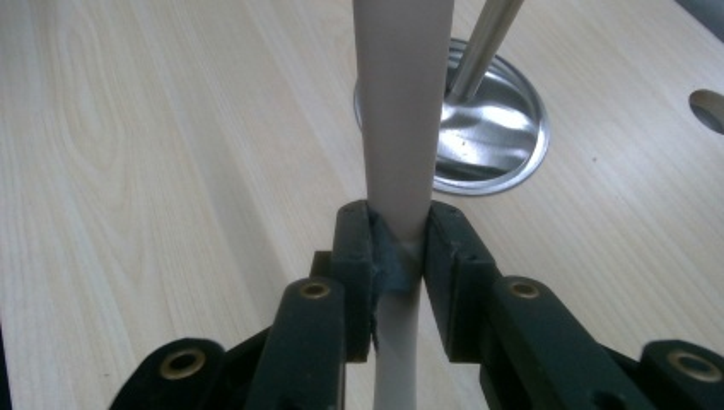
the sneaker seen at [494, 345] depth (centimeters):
No sneaker in this image
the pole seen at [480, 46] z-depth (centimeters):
23.2
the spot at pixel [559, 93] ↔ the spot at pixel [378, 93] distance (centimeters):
28.9
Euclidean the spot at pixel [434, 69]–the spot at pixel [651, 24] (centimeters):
42.3
